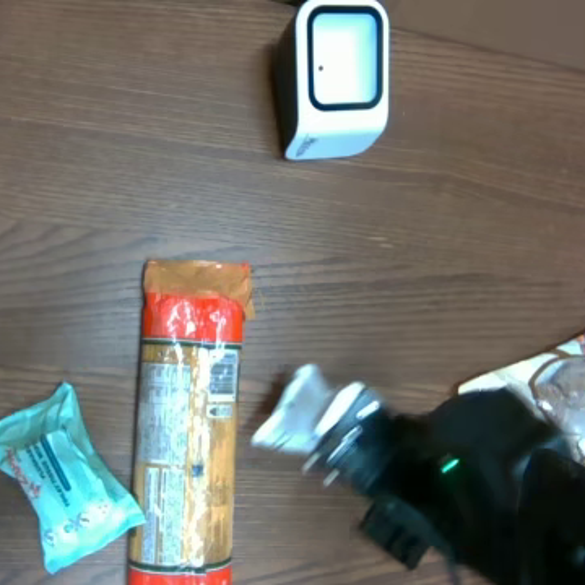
Is the fingertip distance to the packet near (36, 446) shorter than 16 cm?
no
